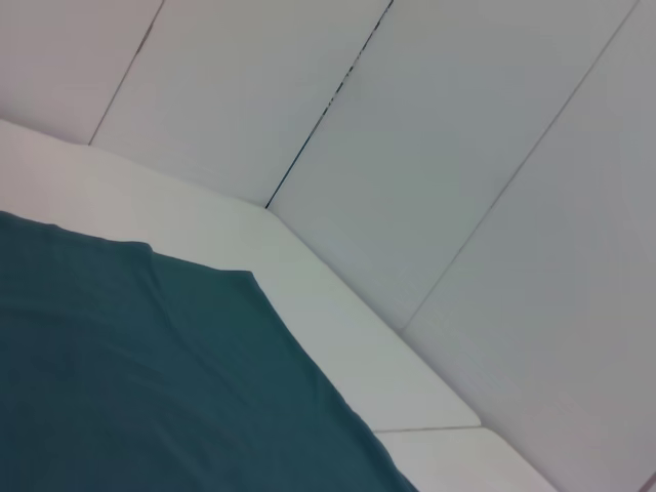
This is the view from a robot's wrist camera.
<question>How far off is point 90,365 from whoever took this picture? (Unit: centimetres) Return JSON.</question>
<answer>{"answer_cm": 47.7}</answer>
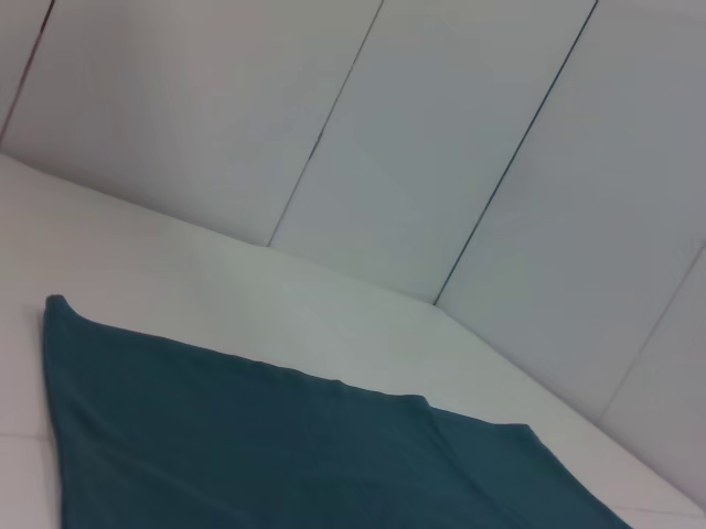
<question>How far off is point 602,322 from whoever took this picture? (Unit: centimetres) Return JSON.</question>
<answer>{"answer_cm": 103.3}</answer>
